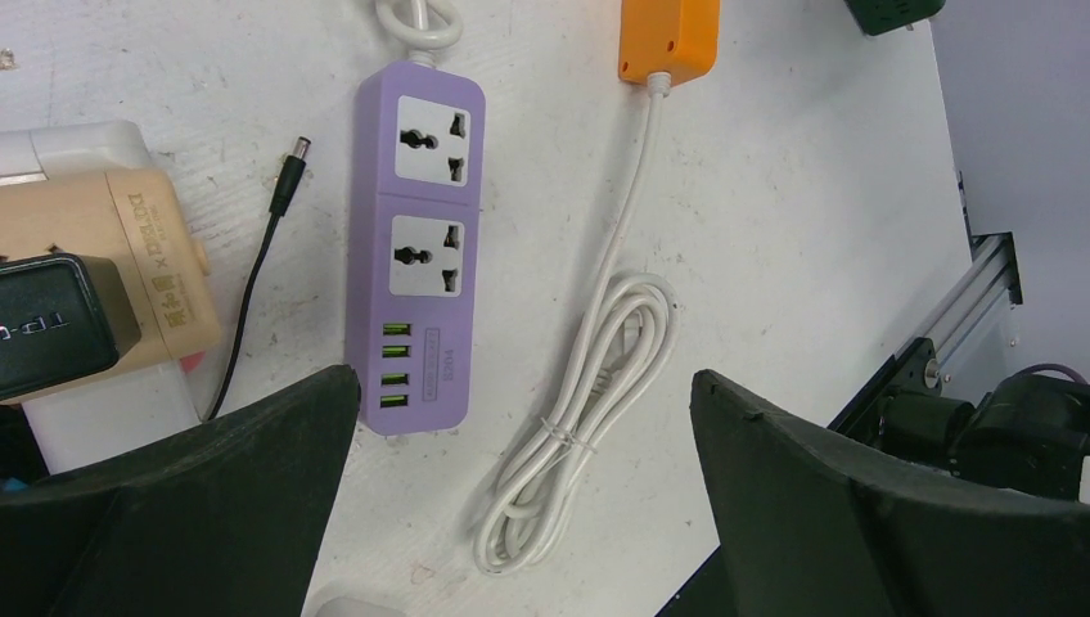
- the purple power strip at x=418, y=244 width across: 55 millimeters.
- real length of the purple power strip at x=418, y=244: 157 millimeters.
